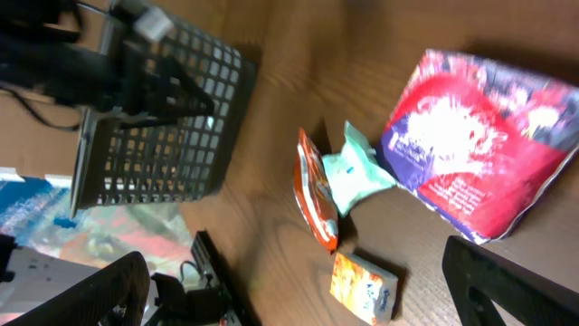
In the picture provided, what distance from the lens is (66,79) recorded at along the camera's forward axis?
257mm

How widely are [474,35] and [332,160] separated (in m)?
0.199

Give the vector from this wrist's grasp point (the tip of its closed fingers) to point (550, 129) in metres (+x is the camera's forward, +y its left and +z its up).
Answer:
(0.093, -0.171, 0.056)

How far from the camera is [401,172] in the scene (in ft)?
0.870

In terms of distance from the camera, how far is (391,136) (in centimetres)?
27.9

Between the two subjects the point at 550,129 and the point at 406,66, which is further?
the point at 406,66

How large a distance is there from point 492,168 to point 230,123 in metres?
0.508

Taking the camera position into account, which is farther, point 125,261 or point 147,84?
point 147,84

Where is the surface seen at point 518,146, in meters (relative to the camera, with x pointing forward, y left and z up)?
(0.197, -0.157, 0.011)

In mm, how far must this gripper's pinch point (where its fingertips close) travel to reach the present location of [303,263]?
355

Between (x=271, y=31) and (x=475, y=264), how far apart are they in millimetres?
608

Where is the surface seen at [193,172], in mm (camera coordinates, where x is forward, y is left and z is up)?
(615, 196, -22)

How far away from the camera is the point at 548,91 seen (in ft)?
0.626

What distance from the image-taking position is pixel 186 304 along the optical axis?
51.2cm

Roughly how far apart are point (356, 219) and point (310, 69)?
25.7cm

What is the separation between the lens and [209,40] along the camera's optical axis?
1.789 ft

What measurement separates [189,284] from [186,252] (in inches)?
23.71

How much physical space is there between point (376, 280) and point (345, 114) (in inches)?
8.50

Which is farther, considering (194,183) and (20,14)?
(194,183)

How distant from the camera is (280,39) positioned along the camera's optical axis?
569mm

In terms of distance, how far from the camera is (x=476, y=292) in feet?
0.263

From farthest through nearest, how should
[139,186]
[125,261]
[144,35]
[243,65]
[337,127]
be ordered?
1. [243,65]
2. [139,186]
3. [337,127]
4. [144,35]
5. [125,261]

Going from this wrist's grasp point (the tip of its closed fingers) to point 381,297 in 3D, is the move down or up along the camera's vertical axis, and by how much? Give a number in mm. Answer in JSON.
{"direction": "down", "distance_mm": 102}

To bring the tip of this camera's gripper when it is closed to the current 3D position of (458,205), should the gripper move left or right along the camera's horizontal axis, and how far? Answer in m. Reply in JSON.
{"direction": "right", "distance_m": 0.130}

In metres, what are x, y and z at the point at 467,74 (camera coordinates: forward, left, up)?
(0.232, -0.144, 0.069)

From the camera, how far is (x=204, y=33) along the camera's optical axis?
1.768ft

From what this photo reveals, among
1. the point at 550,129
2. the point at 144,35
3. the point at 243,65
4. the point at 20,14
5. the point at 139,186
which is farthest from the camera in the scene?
the point at 243,65
